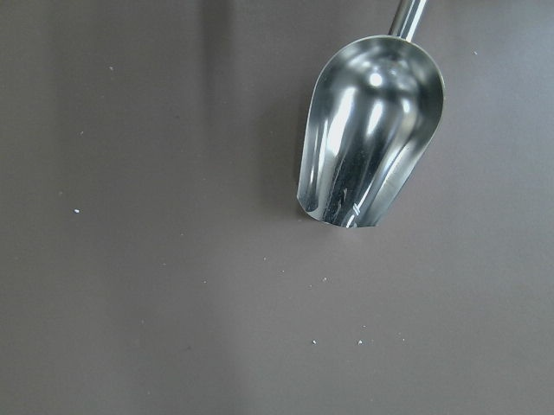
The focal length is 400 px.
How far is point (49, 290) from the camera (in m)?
0.331
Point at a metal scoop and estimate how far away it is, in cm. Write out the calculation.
Pixel: (368, 130)
Edges: (312, 95), (437, 127)
Size in pixels = sqrt((437 - 312)**2 + (127 - 95)**2) = 129 px
Actual size ~ 9.7 cm
Distance from the camera = focal length * actual size / size in pixels = 400 * 9.7 / 129 = 30.1 cm
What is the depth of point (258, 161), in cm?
33.3
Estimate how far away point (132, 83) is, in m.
0.324
